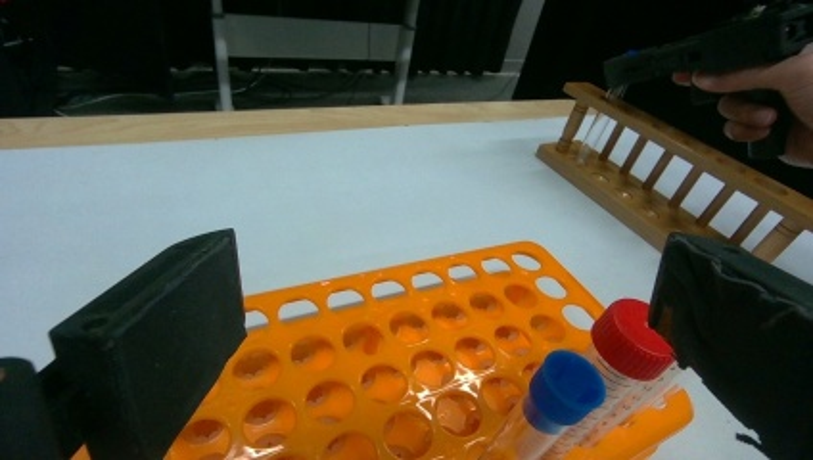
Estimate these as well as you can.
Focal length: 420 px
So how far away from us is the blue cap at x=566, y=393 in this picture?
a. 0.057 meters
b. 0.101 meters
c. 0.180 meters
b
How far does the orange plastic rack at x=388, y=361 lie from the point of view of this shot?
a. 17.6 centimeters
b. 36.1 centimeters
a
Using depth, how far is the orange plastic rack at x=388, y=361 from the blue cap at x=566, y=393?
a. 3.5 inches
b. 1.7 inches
a
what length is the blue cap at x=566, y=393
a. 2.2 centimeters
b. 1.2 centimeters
a
